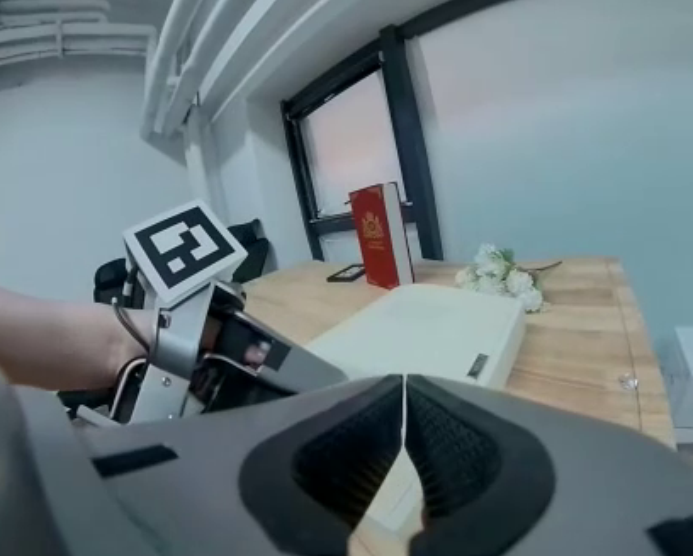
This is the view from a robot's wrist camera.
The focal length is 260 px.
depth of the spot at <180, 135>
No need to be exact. 194 cm
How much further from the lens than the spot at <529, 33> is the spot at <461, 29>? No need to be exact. 17 cm
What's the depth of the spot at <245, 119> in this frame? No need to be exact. 145 cm
